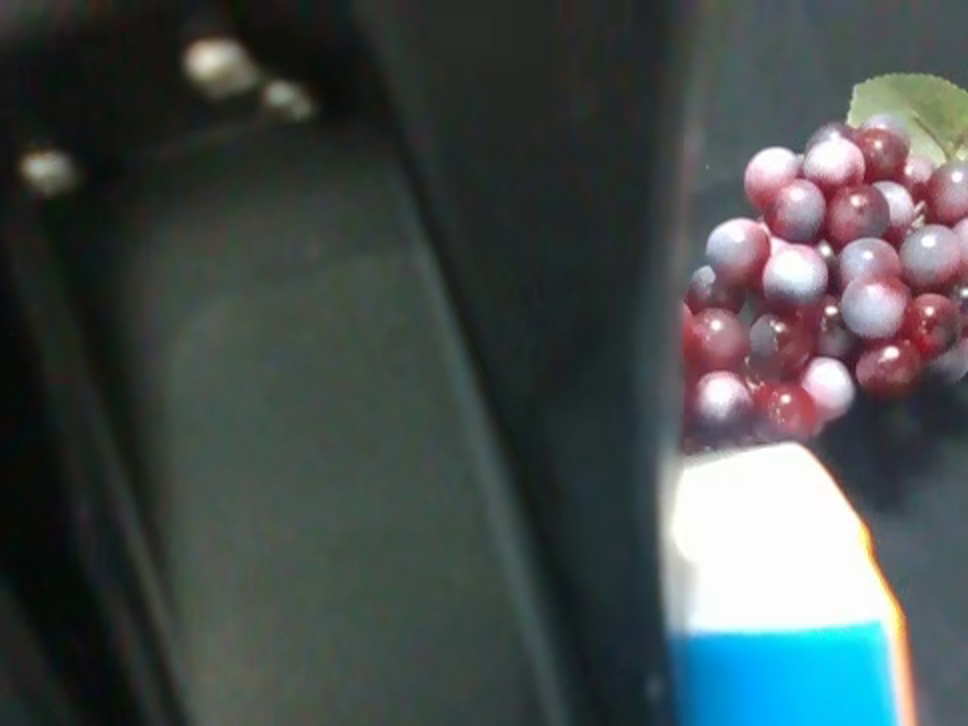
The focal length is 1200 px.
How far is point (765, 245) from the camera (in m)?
0.341
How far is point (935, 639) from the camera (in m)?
0.348
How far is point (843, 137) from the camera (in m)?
0.362
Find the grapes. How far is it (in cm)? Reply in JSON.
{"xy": [861, 289], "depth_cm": 32.8}
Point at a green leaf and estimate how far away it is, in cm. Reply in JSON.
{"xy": [937, 119], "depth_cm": 37.9}
